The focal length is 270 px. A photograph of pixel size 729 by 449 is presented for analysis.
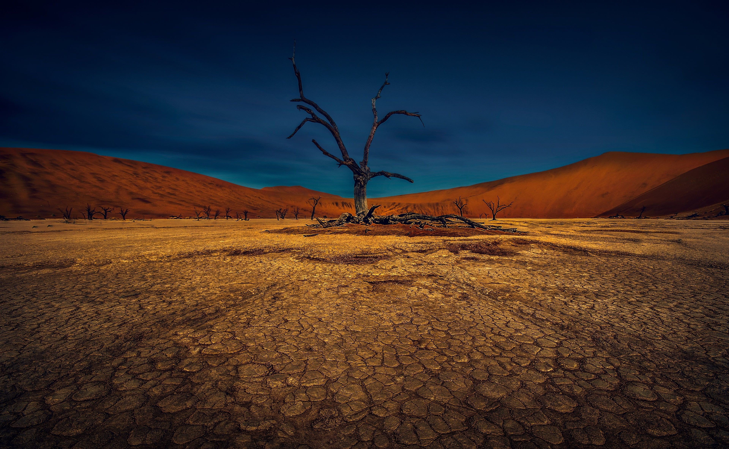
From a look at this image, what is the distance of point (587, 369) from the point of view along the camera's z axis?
6.15 feet

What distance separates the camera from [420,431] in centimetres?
137

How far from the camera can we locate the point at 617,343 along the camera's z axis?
223 centimetres

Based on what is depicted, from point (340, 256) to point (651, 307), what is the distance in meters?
4.80

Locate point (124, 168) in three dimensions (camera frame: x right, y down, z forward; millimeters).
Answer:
(-51818, -12008, 58344)

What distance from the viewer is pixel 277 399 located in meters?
1.59

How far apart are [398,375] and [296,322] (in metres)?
1.22

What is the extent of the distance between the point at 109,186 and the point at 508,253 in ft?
207

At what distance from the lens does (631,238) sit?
977 centimetres

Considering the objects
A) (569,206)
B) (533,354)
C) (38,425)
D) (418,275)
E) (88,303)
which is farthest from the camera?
(569,206)

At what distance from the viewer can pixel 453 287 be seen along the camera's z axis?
3.78 meters

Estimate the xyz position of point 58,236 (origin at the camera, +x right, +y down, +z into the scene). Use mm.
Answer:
(-11928, 470, 10555)

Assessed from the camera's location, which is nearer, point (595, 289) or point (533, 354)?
point (533, 354)

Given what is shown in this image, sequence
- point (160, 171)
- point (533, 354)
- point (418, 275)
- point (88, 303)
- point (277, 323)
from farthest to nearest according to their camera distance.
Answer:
point (160, 171), point (418, 275), point (88, 303), point (277, 323), point (533, 354)

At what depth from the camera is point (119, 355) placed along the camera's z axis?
6.75 feet

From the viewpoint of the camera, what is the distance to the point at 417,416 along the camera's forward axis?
57.3 inches

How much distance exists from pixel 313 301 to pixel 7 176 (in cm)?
6434

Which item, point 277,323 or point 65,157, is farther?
point 65,157

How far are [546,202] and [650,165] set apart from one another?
21.8m

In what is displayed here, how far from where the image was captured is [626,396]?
159cm

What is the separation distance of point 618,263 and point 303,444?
6.68m

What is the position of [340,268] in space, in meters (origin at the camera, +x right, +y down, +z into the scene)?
(-0.44, 0.80, 4.96)

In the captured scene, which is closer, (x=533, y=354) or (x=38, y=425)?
(x=38, y=425)
